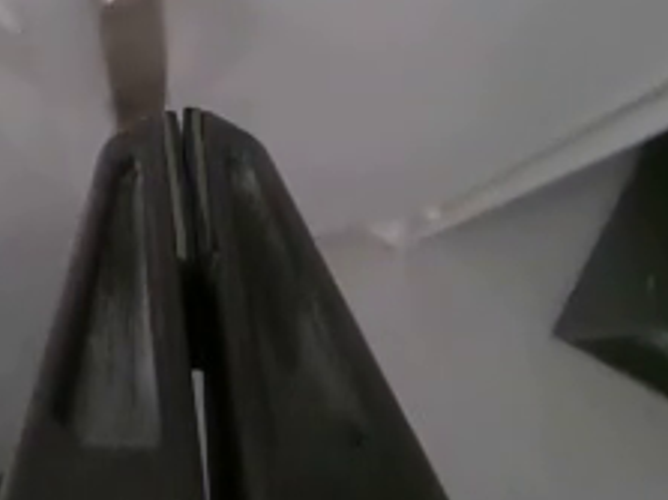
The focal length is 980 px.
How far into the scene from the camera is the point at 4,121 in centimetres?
100.3

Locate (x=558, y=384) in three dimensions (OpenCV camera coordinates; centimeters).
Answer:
(21.7, 13.4, 107.4)

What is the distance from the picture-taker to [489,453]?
1062 millimetres

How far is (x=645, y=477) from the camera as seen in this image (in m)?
1.082

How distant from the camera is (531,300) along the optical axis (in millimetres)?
1073

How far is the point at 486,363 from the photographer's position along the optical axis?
3.495 ft

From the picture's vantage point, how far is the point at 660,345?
3.029 ft

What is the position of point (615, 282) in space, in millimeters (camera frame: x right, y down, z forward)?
(244, 28, 968)

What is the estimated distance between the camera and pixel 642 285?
2.964 feet

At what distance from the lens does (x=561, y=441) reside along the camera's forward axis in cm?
107.3

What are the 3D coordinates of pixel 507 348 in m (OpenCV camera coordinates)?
(0.168, 0.098, 1.068)

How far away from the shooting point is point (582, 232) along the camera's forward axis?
1081mm
